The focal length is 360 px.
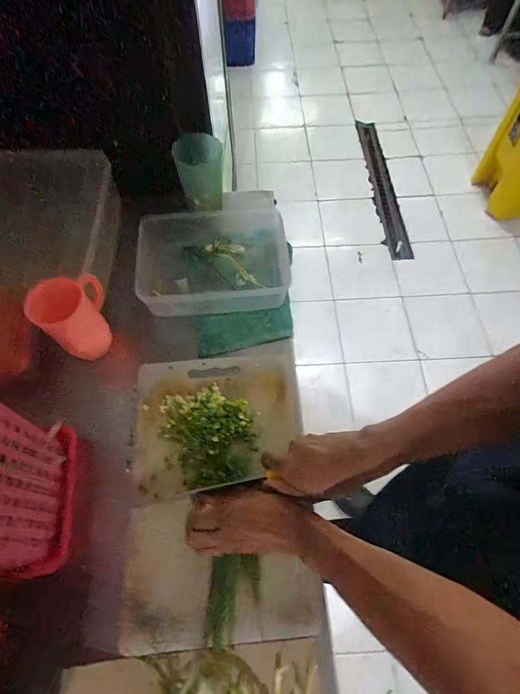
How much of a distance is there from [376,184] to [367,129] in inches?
18.14

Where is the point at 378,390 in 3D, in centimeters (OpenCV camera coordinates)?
(47.1, 17.1, 141.7)

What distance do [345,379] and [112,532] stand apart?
3.659 ft

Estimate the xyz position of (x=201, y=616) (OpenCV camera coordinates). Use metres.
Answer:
(-0.066, 0.306, 0.406)

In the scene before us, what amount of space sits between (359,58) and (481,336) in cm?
186.4

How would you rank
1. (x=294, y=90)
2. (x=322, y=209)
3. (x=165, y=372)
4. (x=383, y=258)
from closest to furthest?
(x=165, y=372)
(x=383, y=258)
(x=322, y=209)
(x=294, y=90)

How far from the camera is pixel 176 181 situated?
59.0 cm

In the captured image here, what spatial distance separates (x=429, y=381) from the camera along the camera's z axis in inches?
54.36

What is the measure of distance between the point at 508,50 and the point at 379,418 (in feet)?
7.383

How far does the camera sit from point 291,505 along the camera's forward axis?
0.407 m

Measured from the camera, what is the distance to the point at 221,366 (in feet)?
1.804

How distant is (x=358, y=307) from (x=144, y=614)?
139.8 centimetres

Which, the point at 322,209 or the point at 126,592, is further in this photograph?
the point at 322,209

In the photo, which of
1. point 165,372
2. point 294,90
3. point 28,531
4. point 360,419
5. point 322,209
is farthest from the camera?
point 294,90

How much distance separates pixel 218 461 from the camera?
0.481 metres

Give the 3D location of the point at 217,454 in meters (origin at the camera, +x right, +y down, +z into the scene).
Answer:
(-0.058, 0.145, 0.485)

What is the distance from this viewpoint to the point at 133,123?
526mm

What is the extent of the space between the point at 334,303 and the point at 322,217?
0.619m

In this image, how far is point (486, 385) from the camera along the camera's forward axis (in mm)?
352

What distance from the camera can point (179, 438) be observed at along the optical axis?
49.4cm

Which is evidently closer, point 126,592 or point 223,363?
point 126,592

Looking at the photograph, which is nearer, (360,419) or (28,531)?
(28,531)

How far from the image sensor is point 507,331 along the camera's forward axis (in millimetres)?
1694
